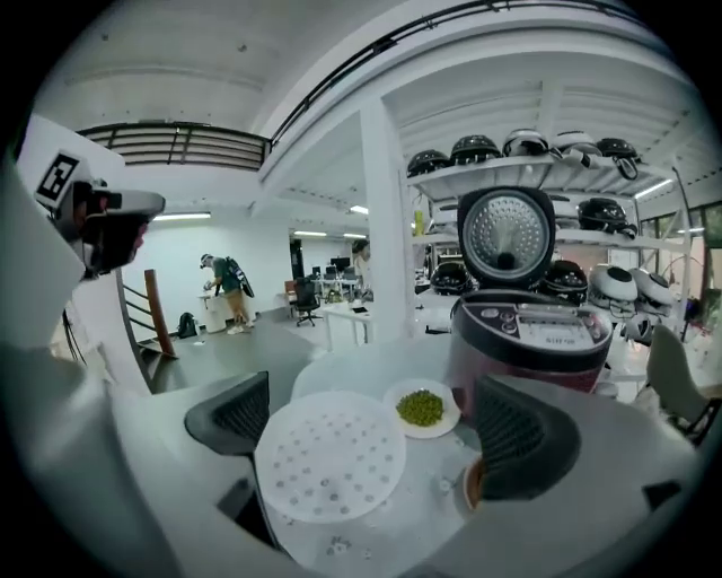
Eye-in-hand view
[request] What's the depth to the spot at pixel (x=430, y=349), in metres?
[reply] It's 0.508 metres away.
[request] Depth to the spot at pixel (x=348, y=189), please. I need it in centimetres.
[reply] I'd say 323.6 centimetres.
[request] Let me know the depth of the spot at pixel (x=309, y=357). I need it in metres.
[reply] Its depth is about 2.046 metres.
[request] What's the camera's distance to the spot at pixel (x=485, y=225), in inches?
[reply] 15.2 inches.
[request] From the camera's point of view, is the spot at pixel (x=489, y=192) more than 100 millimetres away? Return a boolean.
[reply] True
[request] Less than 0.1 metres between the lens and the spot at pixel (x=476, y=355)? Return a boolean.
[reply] False
